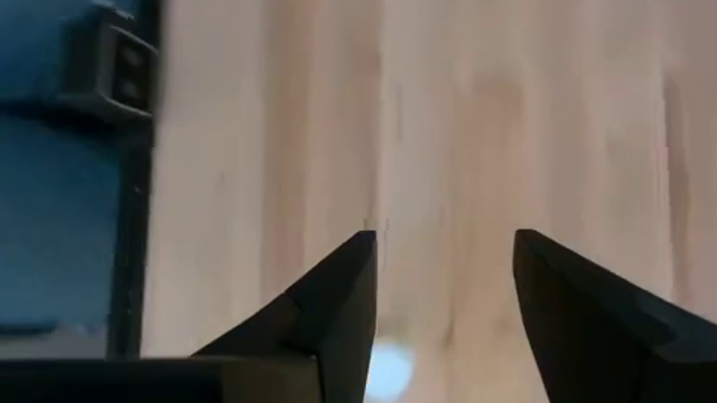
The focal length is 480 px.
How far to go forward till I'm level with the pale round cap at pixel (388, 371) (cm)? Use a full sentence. In the gripper's forward direction, the gap from the tips to the pale round cap at pixel (388, 371) measures 12.9 cm.
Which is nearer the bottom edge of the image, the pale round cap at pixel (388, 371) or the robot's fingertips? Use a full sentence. The pale round cap at pixel (388, 371) is nearer the bottom of the image than the robot's fingertips.
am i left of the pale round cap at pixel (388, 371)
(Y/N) N.
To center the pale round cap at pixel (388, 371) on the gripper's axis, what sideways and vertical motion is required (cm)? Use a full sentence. The alignment correction needed for the pale round cap at pixel (388, 371) in the end effector's frame is 2.3 cm to the left and 15.4 cm down.
